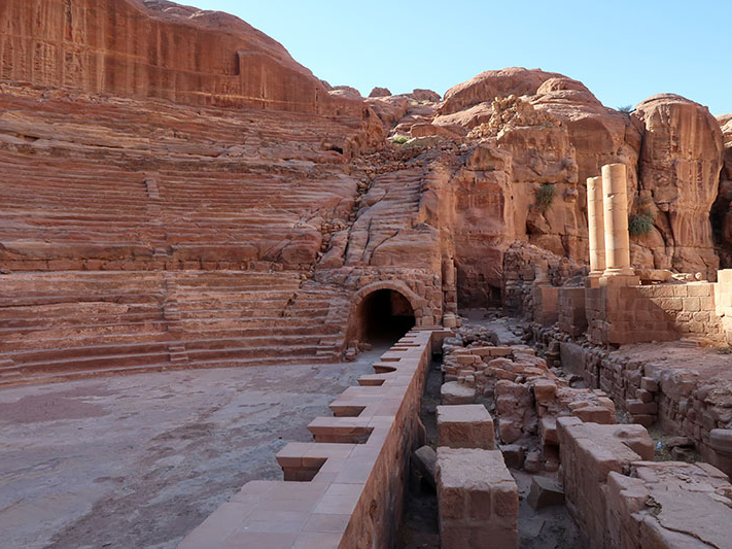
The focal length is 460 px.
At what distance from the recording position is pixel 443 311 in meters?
14.8

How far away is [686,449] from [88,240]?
1452cm

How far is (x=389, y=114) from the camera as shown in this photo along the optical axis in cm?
3980

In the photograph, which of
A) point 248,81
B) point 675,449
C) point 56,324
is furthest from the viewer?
point 248,81

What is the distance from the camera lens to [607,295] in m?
10.4

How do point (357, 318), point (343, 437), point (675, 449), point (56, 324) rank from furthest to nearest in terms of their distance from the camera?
1. point (357, 318)
2. point (56, 324)
3. point (675, 449)
4. point (343, 437)

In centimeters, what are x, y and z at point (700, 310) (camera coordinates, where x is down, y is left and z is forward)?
(74, -685, 946)

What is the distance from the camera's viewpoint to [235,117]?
26.0 metres

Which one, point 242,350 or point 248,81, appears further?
point 248,81

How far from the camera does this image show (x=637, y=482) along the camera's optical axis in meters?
3.34

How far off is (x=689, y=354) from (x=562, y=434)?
210 inches

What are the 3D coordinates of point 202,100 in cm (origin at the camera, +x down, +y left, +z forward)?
(-1064, 1002, 2762)

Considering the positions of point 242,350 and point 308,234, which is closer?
point 242,350

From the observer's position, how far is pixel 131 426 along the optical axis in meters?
5.41

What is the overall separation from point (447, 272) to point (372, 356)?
6.43 metres

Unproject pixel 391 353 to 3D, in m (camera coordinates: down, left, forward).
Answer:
(1.42, -0.46, 8.16)

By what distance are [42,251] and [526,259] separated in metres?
16.3

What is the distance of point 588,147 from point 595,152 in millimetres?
513

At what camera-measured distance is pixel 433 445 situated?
6419 mm

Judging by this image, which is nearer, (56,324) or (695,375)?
(695,375)

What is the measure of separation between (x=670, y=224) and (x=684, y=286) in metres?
21.1

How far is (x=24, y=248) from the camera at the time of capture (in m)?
11.8

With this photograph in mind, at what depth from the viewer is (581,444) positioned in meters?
4.23
